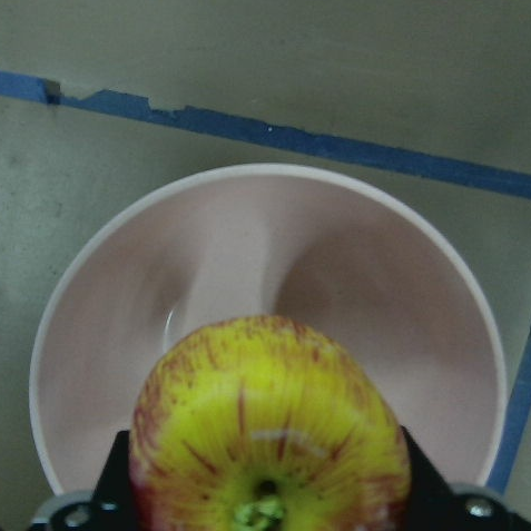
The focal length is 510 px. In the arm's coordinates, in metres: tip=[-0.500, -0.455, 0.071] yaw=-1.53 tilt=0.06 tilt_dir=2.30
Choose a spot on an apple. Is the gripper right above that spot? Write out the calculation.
Apple: at (264, 431)
Where the gripper would land: (258, 450)
Gap right in the picture ≈ 0.000 m
Gap up in the picture ≈ 0.025 m
Picture right, in the arm's axes = (cos(yaw), sin(yaw)) = (cos(-1.53), sin(-1.53)) = (0.041, -0.999)
Picture up, in the arm's axes = (-sin(yaw), cos(yaw)) = (0.999, 0.041)
Move = gap right * picture right + gap up * picture up = 0.000 * (0.041, -0.999) + 0.025 * (0.999, 0.041) = (0.025, 0.001) m
Target = tip + move = (-0.500, -0.455) + (0.025, 0.001) = (-0.475, -0.454) m
Length of the move = sqrt(0.025^2 + 0.001^2) = 0.025 m
Lined up (within 0.02 m)? 0.025 >= 0.02, so no
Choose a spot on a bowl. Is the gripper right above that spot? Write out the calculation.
Bowl: at (306, 244)
Where the gripper would land: (258, 450)
Gap right in the picture ≈ 0.021 m
Gap up in the picture ≈ 0.058 m
Picture right, in the arm's axes = (cos(yaw), sin(yaw)) = (cos(-1.53), sin(-1.53)) = (0.041, -0.999)
Picture up, in the arm's axes = (-sin(yaw), cos(yaw)) = (0.999, 0.041)
Move = gap right * picture right + gap up * picture up = 0.021 * (0.041, -0.999) + 0.058 * (0.999, 0.041) = (0.059, -0.019) m
Target = tip + move = (-0.500, -0.455) + (0.059, -0.019) = (-0.441, -0.474) m
Length of the move = sqrt(0.059^2 + (-0.019)^2) = 0.062 m
Lined up (within 0.02 m)? 0.062 >= 0.02, so no
